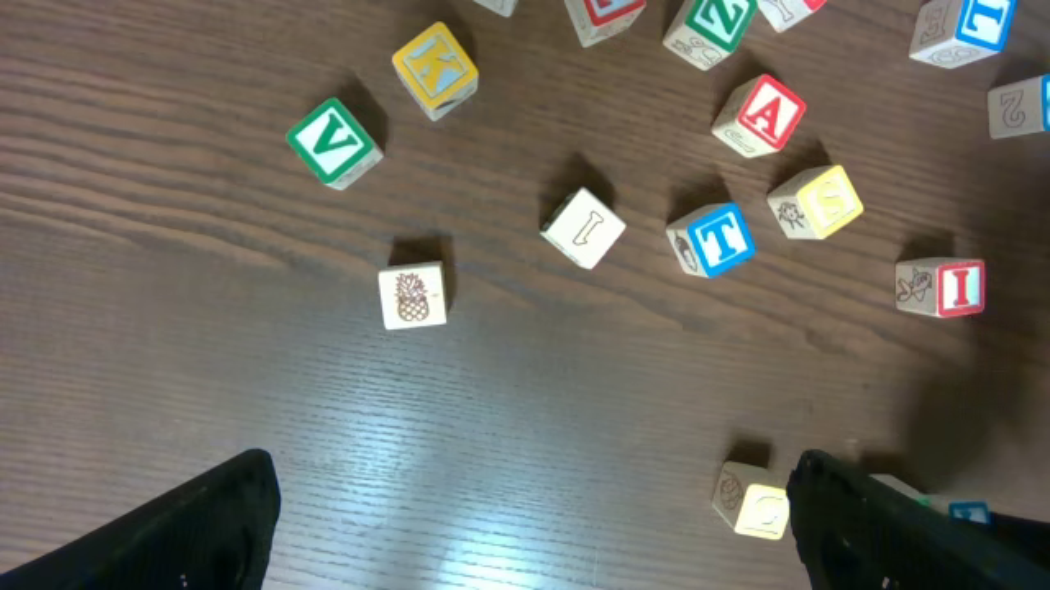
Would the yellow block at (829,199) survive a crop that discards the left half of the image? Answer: yes
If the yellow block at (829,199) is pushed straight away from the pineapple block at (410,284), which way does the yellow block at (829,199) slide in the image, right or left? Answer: right
